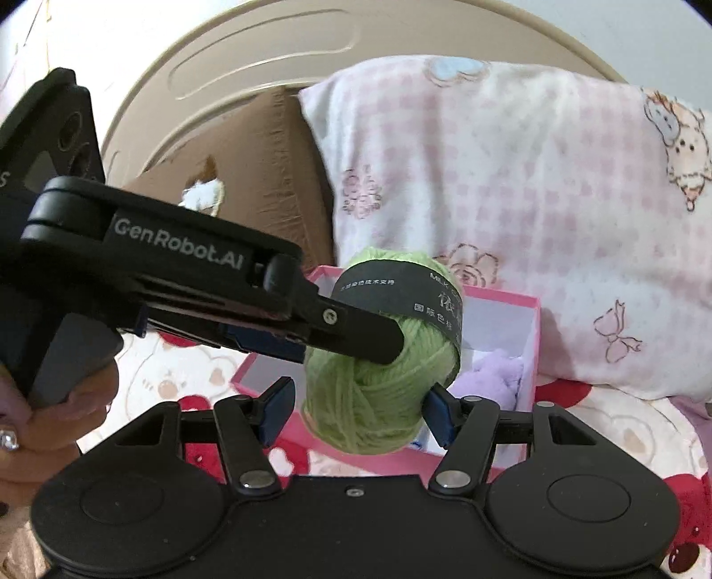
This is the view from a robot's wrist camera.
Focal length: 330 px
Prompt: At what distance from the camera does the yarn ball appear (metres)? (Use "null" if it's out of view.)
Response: 0.124 m.

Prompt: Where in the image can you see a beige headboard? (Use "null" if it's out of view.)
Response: x=266, y=67

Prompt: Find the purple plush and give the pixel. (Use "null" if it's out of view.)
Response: x=494, y=379

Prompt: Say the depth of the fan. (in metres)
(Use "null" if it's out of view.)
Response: null

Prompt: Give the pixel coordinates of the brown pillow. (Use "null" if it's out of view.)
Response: x=266, y=147

